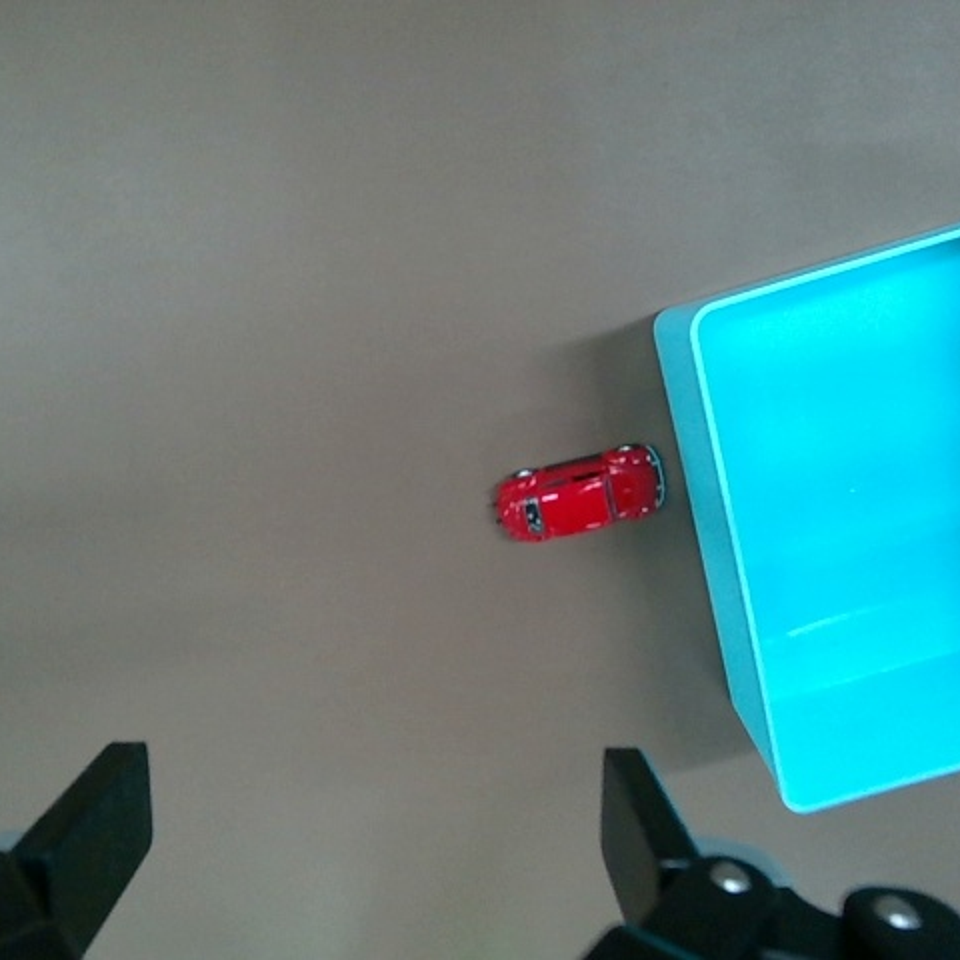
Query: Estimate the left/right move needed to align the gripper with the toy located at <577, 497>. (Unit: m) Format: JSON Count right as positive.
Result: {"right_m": 0.104}
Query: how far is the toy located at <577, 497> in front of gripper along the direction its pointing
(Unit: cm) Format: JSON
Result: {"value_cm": 33.2}
